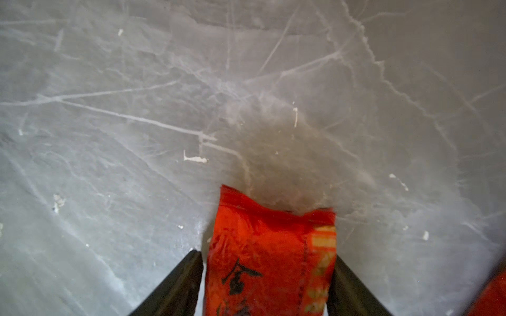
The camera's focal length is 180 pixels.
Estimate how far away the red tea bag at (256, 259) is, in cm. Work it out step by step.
Physical span ≈ 5.4 cm
Edges: (209, 249), (332, 275)
Apparent span = sqrt((332 - 209)^2 + (275 - 249)^2) = 126 px
Depth = focal length * physical span / apparent span = 180 * 5.4 / 126 = 7.7 cm
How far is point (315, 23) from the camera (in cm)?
8.5
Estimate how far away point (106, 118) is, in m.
0.096
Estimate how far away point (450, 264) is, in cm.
9.4
